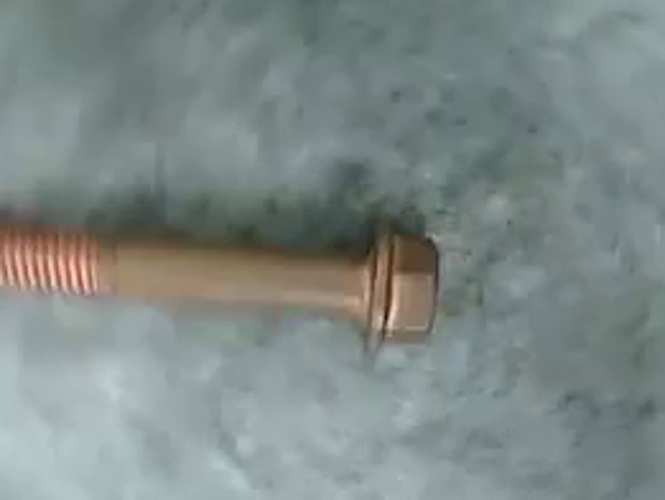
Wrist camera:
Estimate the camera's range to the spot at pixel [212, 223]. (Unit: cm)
17.2 cm
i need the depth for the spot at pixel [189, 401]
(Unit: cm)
18.2 cm
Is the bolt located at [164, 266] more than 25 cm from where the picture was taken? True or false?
False
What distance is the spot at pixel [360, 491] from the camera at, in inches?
7.4 in
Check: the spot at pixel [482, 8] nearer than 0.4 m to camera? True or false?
True
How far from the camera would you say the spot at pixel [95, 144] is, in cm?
16.7 cm
